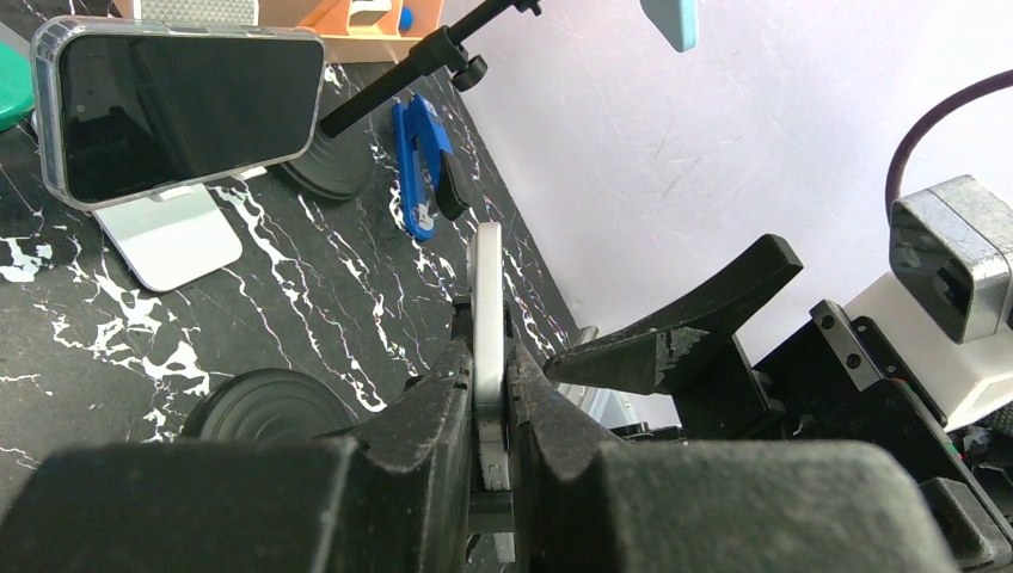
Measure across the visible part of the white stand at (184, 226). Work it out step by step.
Physical span ≈ 6.2 cm
Opposite edges: (122, 255), (219, 211)
Span in the image = √((219 − 122)² + (255 − 211)²) = 107 px
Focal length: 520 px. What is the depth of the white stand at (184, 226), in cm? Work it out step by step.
Distance from the camera = focal length × physical span ÷ span in the image = 520 × 6.2 ÷ 107 = 30.1 cm
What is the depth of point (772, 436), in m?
0.23
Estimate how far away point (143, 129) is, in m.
0.22
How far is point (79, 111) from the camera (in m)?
0.19
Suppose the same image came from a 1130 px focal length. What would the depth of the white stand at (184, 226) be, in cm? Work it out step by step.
Distance from the camera = focal length × physical span ÷ span in the image = 1130 × 6.2 ÷ 107 = 65.5 cm
